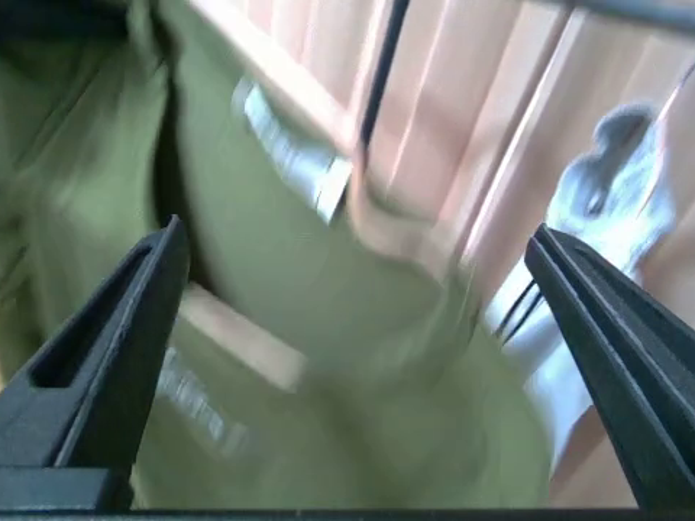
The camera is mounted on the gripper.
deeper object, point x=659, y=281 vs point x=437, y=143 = point x=437, y=143
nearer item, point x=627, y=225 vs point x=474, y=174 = point x=627, y=225
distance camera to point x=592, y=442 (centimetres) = 89.3
